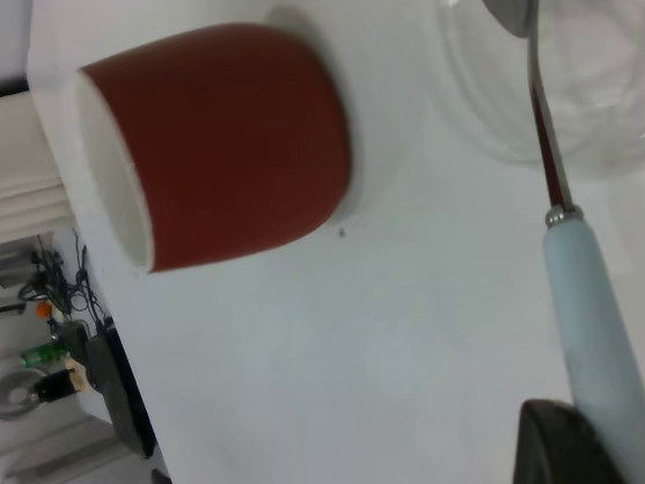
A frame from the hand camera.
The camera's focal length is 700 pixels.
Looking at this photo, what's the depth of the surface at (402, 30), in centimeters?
23.2 centimeters.
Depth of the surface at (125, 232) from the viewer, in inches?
11.5 inches.
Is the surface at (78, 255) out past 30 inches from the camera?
Yes.
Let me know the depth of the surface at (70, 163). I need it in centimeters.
81.1 centimeters.
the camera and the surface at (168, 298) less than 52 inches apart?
Yes.
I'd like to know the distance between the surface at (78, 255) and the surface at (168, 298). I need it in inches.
35.7 inches.
